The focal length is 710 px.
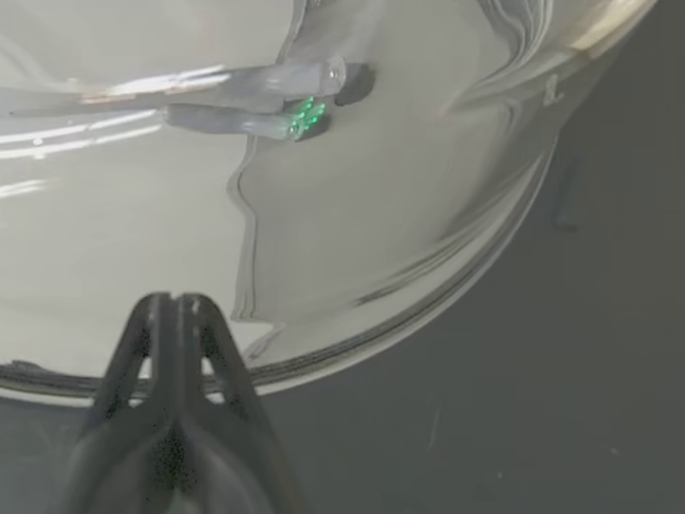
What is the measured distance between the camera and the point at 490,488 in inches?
6.86

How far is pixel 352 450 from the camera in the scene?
17.1cm

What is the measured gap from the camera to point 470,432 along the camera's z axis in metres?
0.179

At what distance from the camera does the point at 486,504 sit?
173mm

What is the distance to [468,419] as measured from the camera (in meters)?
0.182

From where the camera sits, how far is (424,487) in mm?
169

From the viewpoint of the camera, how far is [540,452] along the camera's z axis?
0.610ft

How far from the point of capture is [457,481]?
0.563ft
